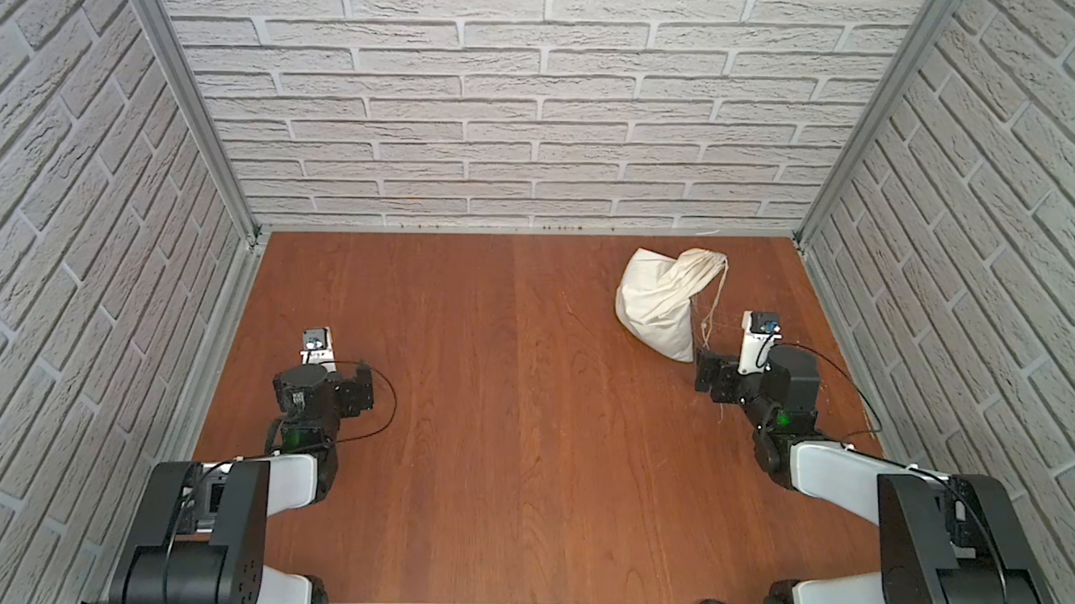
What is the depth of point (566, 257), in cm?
119.4
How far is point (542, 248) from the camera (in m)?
1.21
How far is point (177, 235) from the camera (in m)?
1.00
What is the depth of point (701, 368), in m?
0.86
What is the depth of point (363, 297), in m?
1.12
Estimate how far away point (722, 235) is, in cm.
125.3
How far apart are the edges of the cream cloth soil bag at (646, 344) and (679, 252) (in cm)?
16.3
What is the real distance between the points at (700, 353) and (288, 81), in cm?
81.4
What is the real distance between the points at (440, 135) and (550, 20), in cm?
28.6
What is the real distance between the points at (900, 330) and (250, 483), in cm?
101.0
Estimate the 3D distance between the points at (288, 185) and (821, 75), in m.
1.00
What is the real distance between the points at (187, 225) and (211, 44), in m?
0.31
